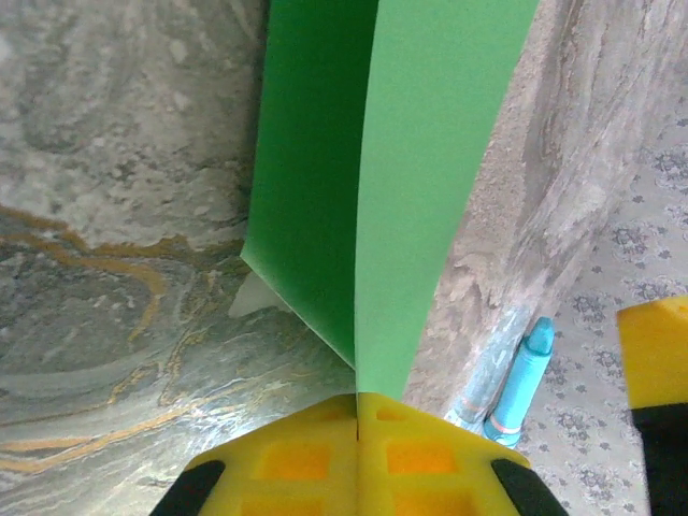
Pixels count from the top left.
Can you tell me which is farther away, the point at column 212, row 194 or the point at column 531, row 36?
The point at column 531, row 36
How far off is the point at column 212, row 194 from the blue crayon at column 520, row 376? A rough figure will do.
About 47 cm
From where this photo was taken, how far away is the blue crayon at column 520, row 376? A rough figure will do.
About 47 cm
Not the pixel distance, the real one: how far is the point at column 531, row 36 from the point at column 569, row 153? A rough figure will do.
About 12 cm
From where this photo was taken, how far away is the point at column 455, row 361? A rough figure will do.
About 27 cm
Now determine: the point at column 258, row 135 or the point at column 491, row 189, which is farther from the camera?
The point at column 491, row 189
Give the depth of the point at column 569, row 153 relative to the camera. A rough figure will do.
About 24 cm
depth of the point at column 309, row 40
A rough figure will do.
About 7 cm
